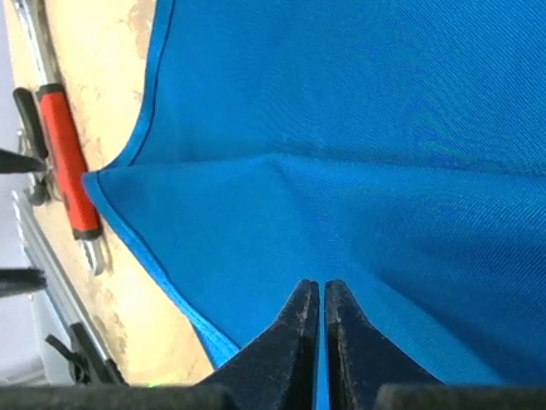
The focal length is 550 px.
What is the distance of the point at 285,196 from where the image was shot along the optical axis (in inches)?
7.18

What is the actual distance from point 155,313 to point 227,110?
183mm

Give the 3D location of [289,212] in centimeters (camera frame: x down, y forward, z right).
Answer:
(0.3, 18.3, 0.6)

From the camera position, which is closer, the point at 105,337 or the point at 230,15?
the point at 230,15

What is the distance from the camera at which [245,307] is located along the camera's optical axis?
0.697ft

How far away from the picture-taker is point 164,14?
8.89 inches

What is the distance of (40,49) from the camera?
15.35 inches

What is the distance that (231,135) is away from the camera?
0.211m

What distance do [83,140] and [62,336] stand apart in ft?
0.962

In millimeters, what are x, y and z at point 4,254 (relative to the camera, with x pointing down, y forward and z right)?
(60, 686, -320)

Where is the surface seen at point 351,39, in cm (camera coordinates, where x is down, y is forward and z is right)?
(-4.4, 14.8, 2.1)

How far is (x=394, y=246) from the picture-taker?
148 mm

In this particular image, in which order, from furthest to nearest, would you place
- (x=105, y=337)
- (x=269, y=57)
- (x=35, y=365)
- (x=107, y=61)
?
(x=35, y=365)
(x=105, y=337)
(x=107, y=61)
(x=269, y=57)

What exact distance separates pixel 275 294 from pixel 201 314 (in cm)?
5.2

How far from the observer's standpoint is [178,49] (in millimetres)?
228

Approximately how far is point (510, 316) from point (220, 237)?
0.121m

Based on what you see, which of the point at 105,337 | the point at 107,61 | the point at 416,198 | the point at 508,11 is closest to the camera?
the point at 508,11

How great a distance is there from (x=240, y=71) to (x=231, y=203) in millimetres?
47

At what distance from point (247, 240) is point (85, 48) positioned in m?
0.198

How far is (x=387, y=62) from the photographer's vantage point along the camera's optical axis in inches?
5.48

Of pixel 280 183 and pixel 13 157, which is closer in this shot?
pixel 280 183

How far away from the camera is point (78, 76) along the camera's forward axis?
0.363 meters
